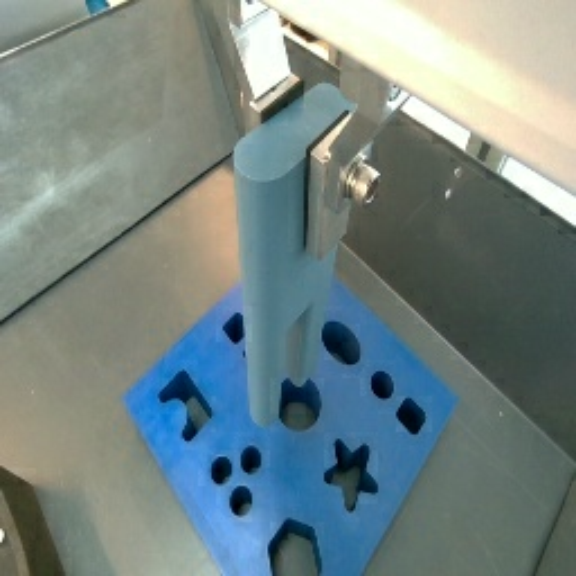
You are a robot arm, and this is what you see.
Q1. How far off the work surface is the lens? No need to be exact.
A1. 37 cm

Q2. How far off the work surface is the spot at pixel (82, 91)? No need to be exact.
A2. 12 cm

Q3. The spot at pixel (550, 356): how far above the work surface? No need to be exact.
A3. 6 cm

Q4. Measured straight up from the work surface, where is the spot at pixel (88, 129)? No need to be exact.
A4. 9 cm

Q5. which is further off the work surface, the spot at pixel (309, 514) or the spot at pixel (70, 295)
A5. the spot at pixel (309, 514)

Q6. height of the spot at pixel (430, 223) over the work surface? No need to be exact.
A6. 8 cm

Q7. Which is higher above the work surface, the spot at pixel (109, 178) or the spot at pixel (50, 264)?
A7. the spot at pixel (109, 178)

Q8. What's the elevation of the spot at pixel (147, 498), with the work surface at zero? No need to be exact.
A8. 0 cm

